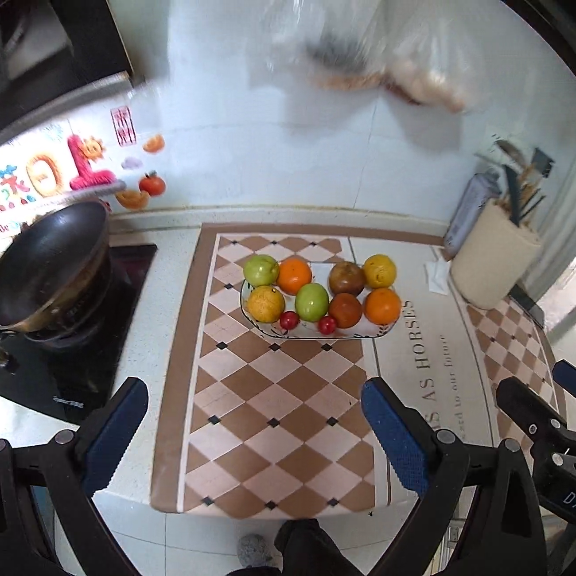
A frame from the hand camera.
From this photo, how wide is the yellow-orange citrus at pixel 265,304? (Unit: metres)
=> 0.055 m
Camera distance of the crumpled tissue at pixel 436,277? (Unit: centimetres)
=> 47.3 cm
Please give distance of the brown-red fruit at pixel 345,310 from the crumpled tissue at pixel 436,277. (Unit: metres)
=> 0.265 m
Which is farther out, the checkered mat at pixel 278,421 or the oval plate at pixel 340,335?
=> the oval plate
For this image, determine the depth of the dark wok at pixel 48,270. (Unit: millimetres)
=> 452 mm
